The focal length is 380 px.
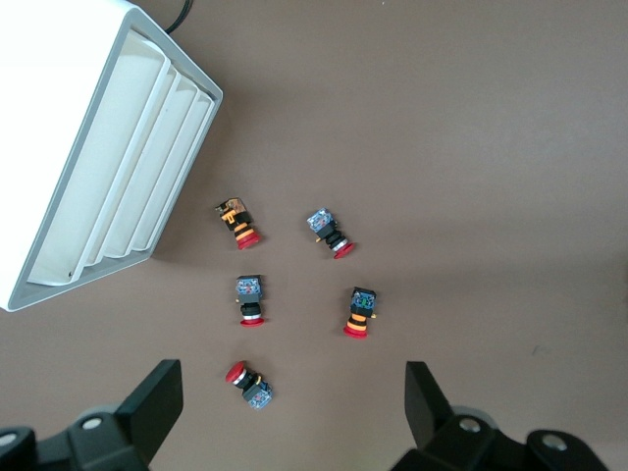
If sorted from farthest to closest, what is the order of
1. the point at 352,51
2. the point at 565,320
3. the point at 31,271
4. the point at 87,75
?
the point at 565,320 → the point at 352,51 → the point at 31,271 → the point at 87,75

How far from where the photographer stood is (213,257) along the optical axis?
0.613 metres

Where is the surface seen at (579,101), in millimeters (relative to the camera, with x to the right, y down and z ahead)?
(403, -212, 578)

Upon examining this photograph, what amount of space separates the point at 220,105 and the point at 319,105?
153mm

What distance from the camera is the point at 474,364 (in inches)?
24.87

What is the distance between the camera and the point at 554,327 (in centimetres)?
62.3

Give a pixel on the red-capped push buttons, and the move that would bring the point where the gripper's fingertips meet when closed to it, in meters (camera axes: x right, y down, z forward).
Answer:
(248, 383), offset (-0.102, 0.173, 0.459)

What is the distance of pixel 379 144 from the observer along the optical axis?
589 millimetres

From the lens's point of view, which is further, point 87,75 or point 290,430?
point 290,430

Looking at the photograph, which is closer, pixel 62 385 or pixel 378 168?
pixel 378 168

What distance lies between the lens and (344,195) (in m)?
0.599

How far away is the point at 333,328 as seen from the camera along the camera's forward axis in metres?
0.626

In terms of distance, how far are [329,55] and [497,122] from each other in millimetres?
279

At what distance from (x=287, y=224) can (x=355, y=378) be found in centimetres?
28.2

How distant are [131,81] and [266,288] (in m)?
0.363

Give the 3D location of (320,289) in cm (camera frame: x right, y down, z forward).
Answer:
(0.5, 8.1, 61.8)

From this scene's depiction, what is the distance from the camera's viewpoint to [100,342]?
633 mm

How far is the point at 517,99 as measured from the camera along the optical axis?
0.579m
